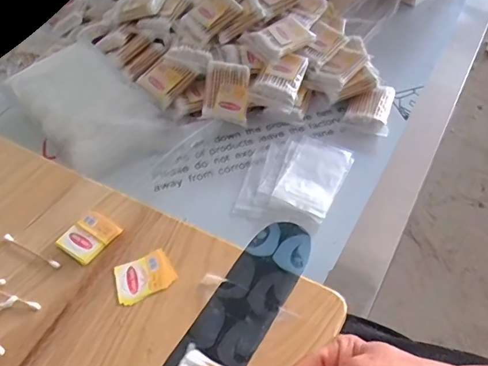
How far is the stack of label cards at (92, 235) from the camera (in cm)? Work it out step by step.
Edge pixels: (68, 256), (108, 218)
Actual size ≈ 5.3 cm
Apparent size = √((108 − 68)² + (256 − 218)²) = 55 px
Focal length ≈ 450 px
Depth = focal length × actual size / apparent size = 450 × 5.3 / 55 = 43.4 cm
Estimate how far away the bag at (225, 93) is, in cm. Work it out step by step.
Edge pixels: (231, 63), (224, 121)
Actual size ≈ 7.8 cm
Apparent size = √((231 − 224)² + (121 − 63)²) = 58 px
Depth = focal length × actual size / apparent size = 450 × 7.8 / 58 = 60.5 cm
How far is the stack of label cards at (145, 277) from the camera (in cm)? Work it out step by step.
Edge pixels: (116, 297), (174, 269)
Actual size ≈ 6.0 cm
Apparent size = √((174 − 116)² + (297 − 269)²) = 64 px
Depth = focal length × actual size / apparent size = 450 × 6.0 / 64 = 42.2 cm
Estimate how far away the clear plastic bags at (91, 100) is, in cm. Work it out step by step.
Edge pixels: (51, 54), (133, 160)
Actual size ≈ 17.6 cm
Apparent size = √((133 − 51)² + (160 − 54)²) = 134 px
Depth = focal length × actual size / apparent size = 450 × 17.6 / 134 = 59.1 cm
